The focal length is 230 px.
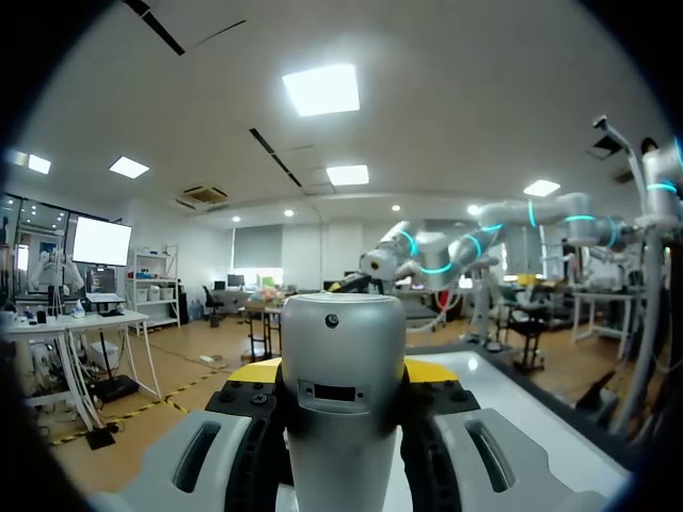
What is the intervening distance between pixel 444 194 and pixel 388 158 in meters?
1.686

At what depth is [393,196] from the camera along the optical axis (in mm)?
4062

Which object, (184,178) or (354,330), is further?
(184,178)

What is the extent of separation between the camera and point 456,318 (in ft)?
14.950

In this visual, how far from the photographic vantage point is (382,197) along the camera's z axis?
4.126m

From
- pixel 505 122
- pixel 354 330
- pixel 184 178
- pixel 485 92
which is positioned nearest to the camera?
pixel 354 330

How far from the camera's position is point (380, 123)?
2.075 meters

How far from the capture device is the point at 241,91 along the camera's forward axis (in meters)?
1.400

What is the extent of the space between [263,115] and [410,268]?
2.050 meters

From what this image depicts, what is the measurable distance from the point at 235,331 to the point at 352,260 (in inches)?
113.77

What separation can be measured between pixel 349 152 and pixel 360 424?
301.8 centimetres

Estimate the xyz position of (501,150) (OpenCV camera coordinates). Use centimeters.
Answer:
(206.1, -150.6, 222.4)

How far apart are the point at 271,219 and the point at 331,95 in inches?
151.26

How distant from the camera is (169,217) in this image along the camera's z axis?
3.735m

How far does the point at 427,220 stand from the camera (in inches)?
192.18

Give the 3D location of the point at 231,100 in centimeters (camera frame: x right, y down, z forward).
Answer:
(-107.4, -151.3, 148.7)

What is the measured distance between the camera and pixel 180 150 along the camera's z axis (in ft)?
6.659

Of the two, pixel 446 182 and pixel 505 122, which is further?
pixel 446 182

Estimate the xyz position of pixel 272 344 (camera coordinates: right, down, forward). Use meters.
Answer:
(-1.084, 1.180, 3.046)

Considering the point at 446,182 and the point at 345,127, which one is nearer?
the point at 345,127

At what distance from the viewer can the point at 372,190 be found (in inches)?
154.76

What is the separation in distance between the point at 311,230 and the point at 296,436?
5.222 m

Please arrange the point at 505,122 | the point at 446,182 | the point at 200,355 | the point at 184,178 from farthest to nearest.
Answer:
the point at 446,182 > the point at 184,178 > the point at 200,355 > the point at 505,122
